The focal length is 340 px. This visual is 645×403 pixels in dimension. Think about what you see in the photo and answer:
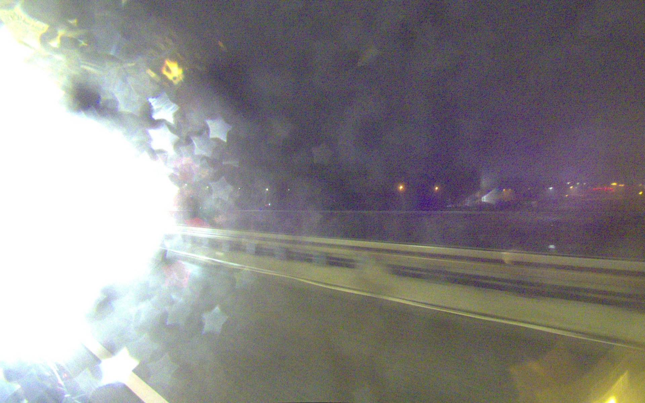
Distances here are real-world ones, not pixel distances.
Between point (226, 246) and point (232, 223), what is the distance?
5.13 metres

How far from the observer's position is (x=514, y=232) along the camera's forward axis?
7.33m

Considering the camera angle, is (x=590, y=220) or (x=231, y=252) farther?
(x=231, y=252)

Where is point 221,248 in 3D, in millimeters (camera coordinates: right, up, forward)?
(-3189, -1543, 11183)

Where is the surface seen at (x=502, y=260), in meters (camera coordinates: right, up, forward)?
(2.66, -0.84, 4.83)

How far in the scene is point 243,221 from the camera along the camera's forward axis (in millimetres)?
14672

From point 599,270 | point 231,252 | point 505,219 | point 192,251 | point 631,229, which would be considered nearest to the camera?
point 599,270

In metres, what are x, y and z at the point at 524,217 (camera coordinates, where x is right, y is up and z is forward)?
(4.41, -0.35, 7.13)

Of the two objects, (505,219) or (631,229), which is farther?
(505,219)

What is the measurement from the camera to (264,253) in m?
9.75

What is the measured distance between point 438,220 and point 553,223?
2.37 meters

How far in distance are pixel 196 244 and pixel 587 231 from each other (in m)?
11.3

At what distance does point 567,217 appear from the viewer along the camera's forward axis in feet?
21.8

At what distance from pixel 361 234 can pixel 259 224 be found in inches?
206

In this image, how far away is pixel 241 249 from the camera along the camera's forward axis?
10.6m

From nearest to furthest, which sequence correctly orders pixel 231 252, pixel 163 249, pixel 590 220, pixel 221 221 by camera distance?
pixel 590 220, pixel 231 252, pixel 163 249, pixel 221 221

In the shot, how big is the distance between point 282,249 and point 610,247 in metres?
6.57

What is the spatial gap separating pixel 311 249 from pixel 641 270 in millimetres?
5170

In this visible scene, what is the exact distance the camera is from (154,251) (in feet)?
38.5

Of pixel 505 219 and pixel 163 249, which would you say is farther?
pixel 163 249

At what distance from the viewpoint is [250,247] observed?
11.0 m

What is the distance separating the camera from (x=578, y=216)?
21.6 ft

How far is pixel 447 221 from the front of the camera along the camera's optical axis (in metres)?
8.28
